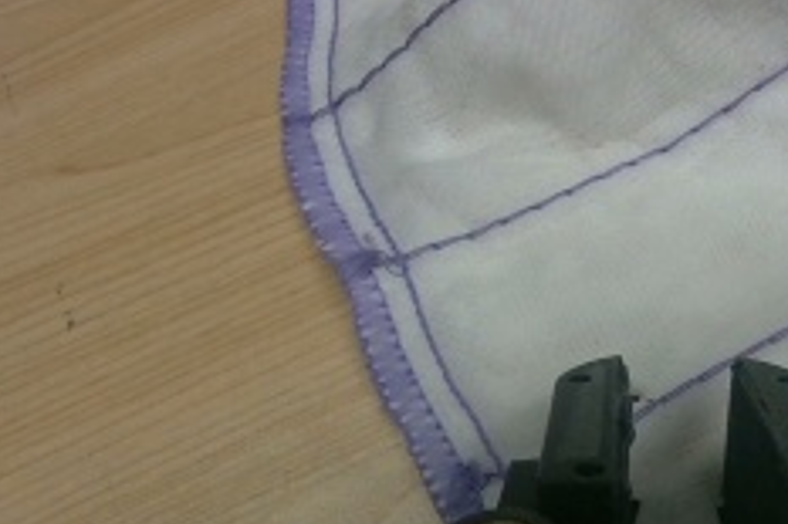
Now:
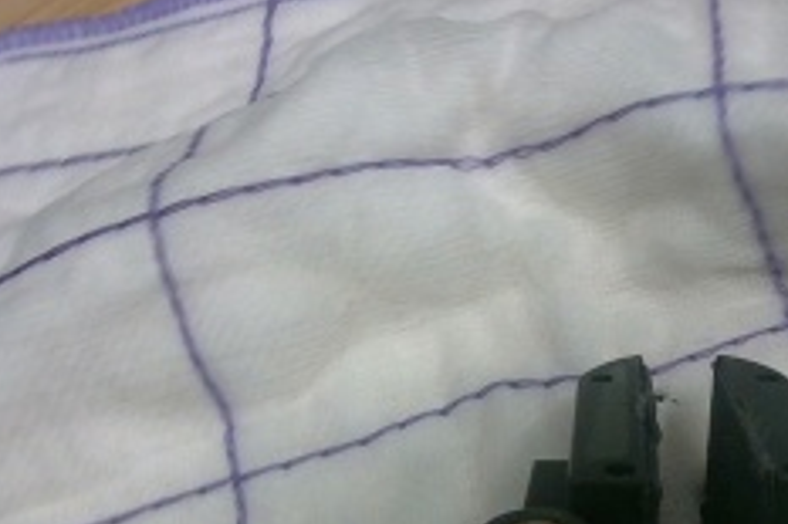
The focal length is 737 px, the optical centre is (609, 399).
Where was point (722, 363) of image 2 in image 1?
on the gripper
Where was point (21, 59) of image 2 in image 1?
out of view
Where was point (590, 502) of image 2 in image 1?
on the gripper
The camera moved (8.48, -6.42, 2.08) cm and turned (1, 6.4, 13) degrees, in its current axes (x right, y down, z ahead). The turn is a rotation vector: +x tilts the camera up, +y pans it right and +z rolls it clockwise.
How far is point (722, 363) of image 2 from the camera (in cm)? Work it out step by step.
In image 1: it moves with the camera, so can't triangulate
Estimated depth ≈ 9.8 cm
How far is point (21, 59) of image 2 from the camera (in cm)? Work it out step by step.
In image 1: out of view, so can't triangulate
Estimated depth ≈ 16.7 cm
